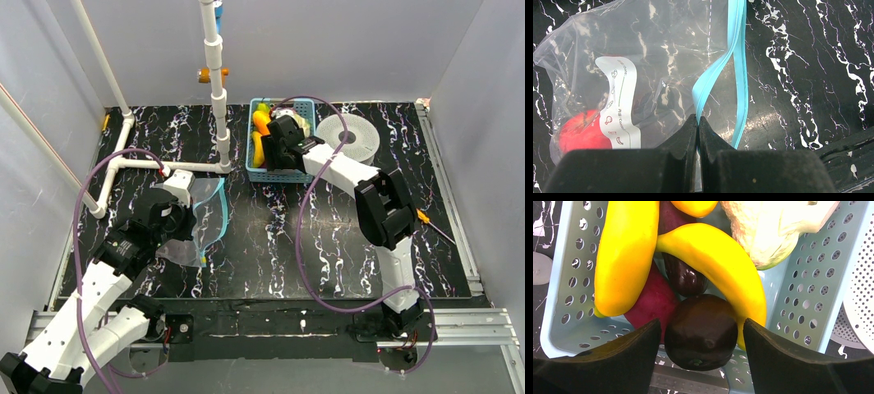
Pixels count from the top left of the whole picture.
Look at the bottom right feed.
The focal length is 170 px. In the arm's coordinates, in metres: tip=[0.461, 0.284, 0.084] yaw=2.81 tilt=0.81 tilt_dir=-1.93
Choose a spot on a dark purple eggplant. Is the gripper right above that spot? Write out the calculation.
Dark purple eggplant: pixel (702, 339)
Going straight down, the gripper lands at: (701, 321)
Offset right in the picture ≈ 0.000 m
Offset up in the picture ≈ -0.006 m
Picture right, in the arm's axes = (cos(yaw), sin(yaw)) = (cos(2.81), sin(2.81)) = (-0.946, 0.326)
Picture up, in the arm's axes = (-sin(yaw), cos(yaw)) = (-0.326, -0.946)
Move = offset right × picture right + offset up × picture up = 0.000 × (-0.946, 0.326) + (-0.006) × (-0.326, -0.946) = (0.002, 0.006) m
Goal = tip + move = (0.461, 0.284) + (0.002, 0.006) = (0.463, 0.290) m
Length of the move = √(0.002² + 0.006²) = 0.006 m
Lined up (within 0.02 m)? 0.006 < 0.02, so yes
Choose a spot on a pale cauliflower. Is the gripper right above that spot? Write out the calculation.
Pale cauliflower: pixel (774, 229)
Going straight down, the gripper lands at: (701, 321)
Offset right in the picture ≈ 0.056 m
Offset up in the picture ≈ 0.074 m
Picture right, in the arm's axes = (cos(yaw), sin(yaw)) = (cos(2.81), sin(2.81)) = (-0.946, 0.326)
Picture up, in the arm's axes = (-sin(yaw), cos(yaw)) = (-0.326, -0.946)
Move = offset right × picture right + offset up × picture up = 0.056 × (-0.946, 0.326) + 0.074 × (-0.326, -0.946) = (-0.077, -0.052) m
Goal = tip + move = (0.461, 0.284) + (-0.077, -0.052) = (0.384, 0.232) m
Length of the move = √((-0.077)² + (-0.052)²) = 0.093 m
Lined up (within 0.02 m)? 0.093 ≥ 0.02, so no
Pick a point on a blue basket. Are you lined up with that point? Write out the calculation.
Blue basket: pixel (810, 289)
Going straight down, the gripper lands at: (701, 321)
Offset right in the picture ≈ 0.104 m
Offset up in the picture ≈ 0.027 m
Picture right, in the arm's axes = (cos(yaw), sin(yaw)) = (cos(2.81), sin(2.81)) = (-0.946, 0.326)
Picture up, in the arm's axes = (-sin(yaw), cos(yaw)) = (-0.326, -0.946)
Move = offset right × picture right + offset up × picture up = 0.104 × (-0.946, 0.326) + 0.027 × (-0.326, -0.946) = (-0.107, 0.008) m
Goal = tip + move = (0.461, 0.284) + (-0.107, 0.008) = (0.354, 0.292) m
Length of the move = √((-0.107)² + 0.008²) = 0.107 m
Lined up (within 0.02 m)? 0.107 ≥ 0.02, so no
